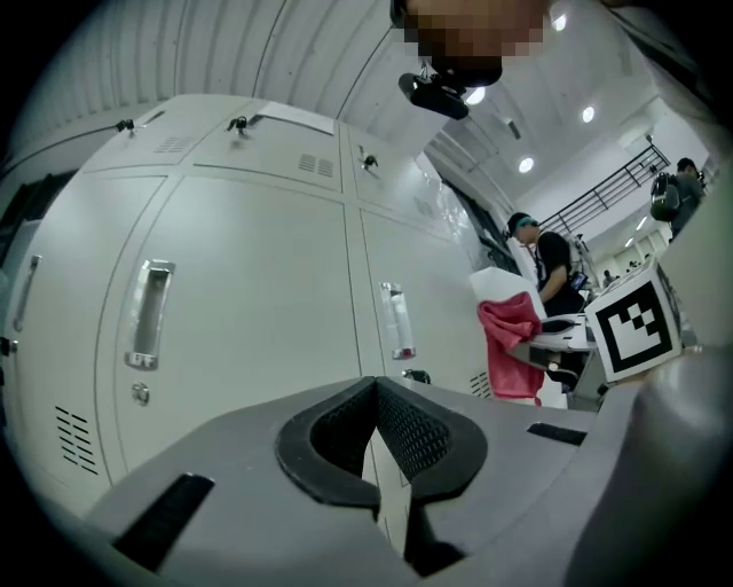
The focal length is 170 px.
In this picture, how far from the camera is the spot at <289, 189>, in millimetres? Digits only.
232
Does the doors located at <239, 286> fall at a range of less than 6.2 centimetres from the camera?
No.
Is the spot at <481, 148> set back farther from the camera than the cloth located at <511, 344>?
Yes.
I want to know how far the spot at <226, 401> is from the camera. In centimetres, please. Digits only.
10.9
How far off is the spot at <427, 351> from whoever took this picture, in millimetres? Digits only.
243
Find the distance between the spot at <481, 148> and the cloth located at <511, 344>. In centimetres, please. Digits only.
531.1
